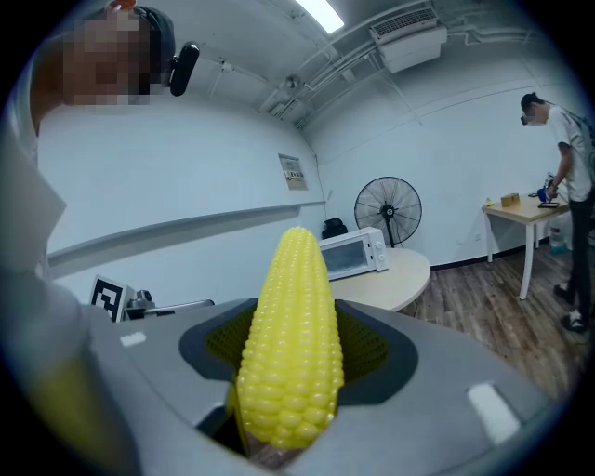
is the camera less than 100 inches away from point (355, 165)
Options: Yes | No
Yes
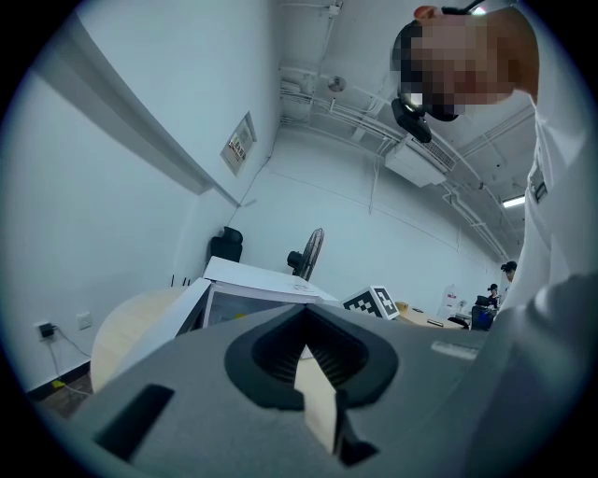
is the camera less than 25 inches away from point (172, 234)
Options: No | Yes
No
